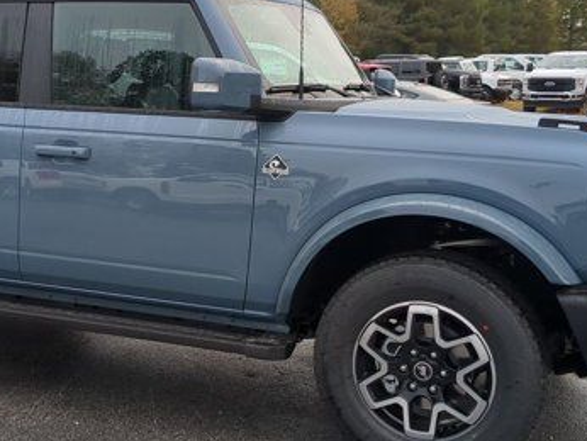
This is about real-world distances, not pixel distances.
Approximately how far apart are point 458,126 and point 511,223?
43cm

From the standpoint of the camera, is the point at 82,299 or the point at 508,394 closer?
the point at 508,394

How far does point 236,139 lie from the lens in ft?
12.3

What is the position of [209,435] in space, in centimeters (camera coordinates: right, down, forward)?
(-38, 96, 398)

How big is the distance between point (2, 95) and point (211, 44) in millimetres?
1108

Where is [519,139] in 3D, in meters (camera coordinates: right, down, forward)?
(0.85, -0.31, 3.48)

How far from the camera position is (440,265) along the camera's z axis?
3.58m

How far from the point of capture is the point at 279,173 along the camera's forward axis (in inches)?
145

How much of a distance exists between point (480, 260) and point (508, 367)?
17.7 inches

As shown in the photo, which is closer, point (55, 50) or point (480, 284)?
point (480, 284)

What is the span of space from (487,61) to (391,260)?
43.4 meters

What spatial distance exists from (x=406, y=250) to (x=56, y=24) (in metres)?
1.93

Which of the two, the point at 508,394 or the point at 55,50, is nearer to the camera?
the point at 508,394

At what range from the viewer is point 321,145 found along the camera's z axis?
12.0ft

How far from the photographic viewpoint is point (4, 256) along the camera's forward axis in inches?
164

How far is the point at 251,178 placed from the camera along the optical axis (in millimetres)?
3711

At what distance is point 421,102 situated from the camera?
4.38m

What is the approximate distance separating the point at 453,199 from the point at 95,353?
8.23 feet

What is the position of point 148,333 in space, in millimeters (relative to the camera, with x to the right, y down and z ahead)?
(-630, 490, 3849)

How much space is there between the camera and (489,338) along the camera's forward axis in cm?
349

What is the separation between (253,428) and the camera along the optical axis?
409 centimetres
